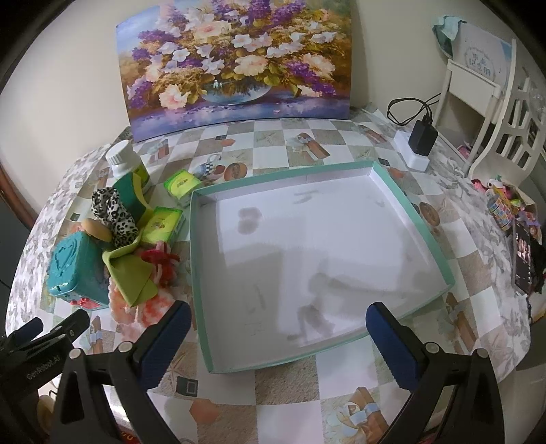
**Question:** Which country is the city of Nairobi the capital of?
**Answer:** Nairobi is the capital of Kenya.

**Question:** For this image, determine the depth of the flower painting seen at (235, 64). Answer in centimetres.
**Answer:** 34.6 cm

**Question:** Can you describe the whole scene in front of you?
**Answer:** I see a table with a checkered, patterned covering, and a large shallow tray with a white inside and a green rim sits on it. To the left of the tray is a pile of small items, including a teal box, a white-capped bottle and some coloured fabric pieces. A painting of flowers stands behind the table, and there are white chairs on the right.

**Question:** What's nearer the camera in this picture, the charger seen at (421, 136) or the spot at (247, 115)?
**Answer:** The charger seen at (421, 136)

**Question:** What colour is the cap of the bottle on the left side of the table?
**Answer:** The bottle's cap is white.

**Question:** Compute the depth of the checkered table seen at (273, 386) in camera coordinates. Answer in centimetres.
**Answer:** 16.6 cm

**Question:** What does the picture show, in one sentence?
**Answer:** It shows an empty shallow tray on a checkered tabletop, with a cluster of small items to its left and a flower painting behind.

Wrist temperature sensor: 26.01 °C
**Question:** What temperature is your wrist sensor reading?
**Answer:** 26.01 °C

